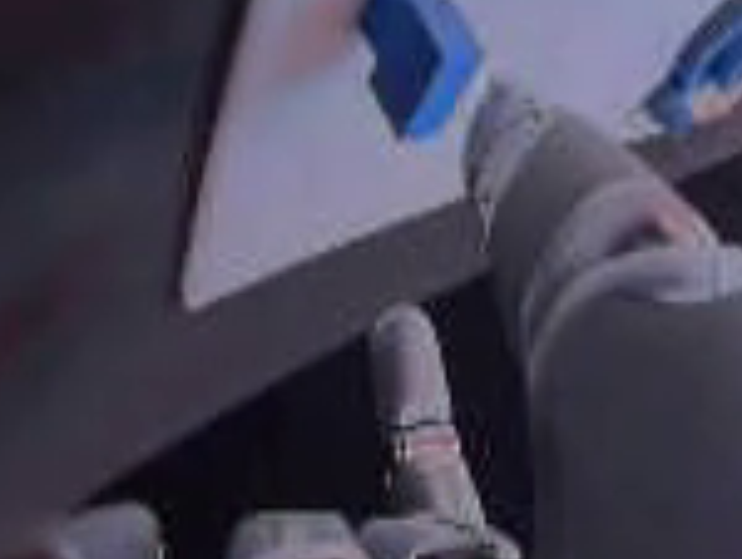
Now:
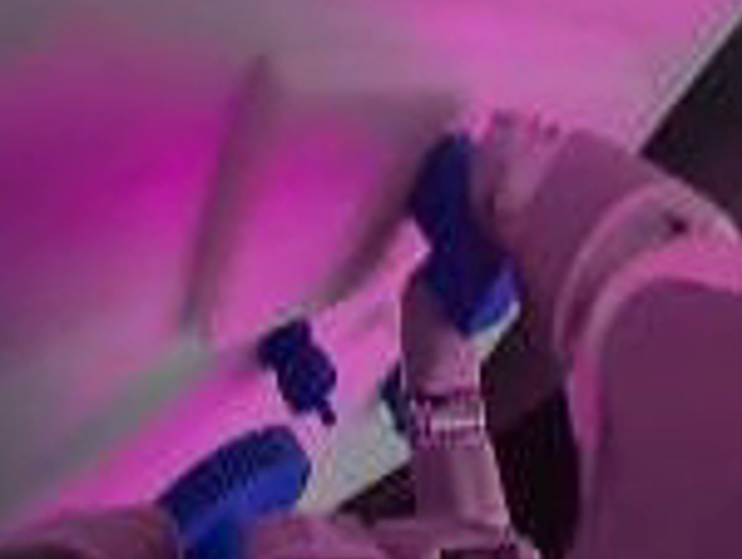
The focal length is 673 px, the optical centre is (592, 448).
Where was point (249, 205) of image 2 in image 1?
out of view
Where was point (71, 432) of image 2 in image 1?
out of view
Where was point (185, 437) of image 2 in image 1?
out of view
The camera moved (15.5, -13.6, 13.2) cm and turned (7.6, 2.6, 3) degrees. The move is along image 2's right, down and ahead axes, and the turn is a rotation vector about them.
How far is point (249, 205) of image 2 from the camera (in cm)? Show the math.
In image 1: out of view, so can't triangulate
Depth by eye ≈ 10.0 cm
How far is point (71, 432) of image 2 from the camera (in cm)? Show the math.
In image 1: out of view, so can't triangulate
Depth by eye ≈ 10.3 cm
